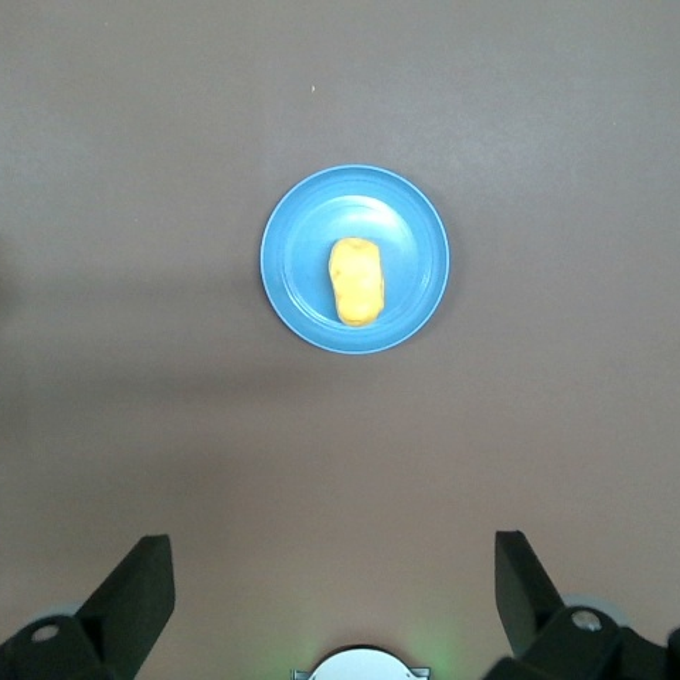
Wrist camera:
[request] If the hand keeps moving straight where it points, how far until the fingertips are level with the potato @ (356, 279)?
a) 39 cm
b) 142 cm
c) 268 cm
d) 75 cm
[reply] a)
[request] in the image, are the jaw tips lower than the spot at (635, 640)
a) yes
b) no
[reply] b)
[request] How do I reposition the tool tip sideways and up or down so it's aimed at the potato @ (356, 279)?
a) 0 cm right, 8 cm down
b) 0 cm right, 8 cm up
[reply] b)
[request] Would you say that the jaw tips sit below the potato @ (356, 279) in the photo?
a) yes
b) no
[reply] a)
